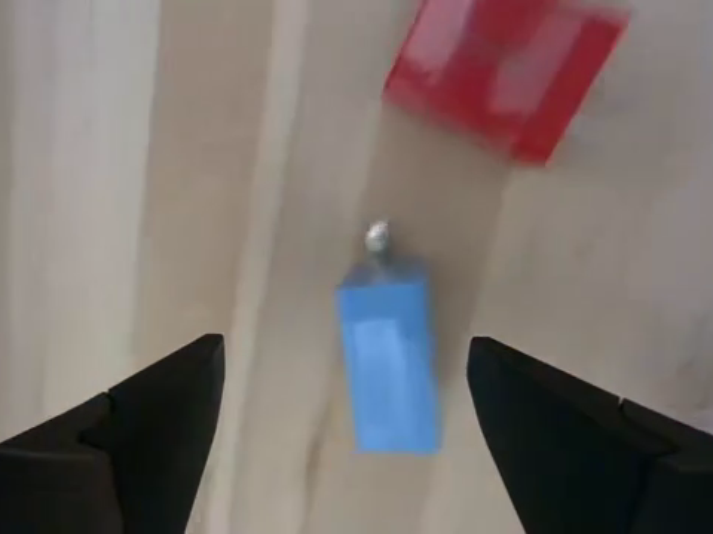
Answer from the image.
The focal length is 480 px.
From the image, the width of the blue block is estimated at 29mm.
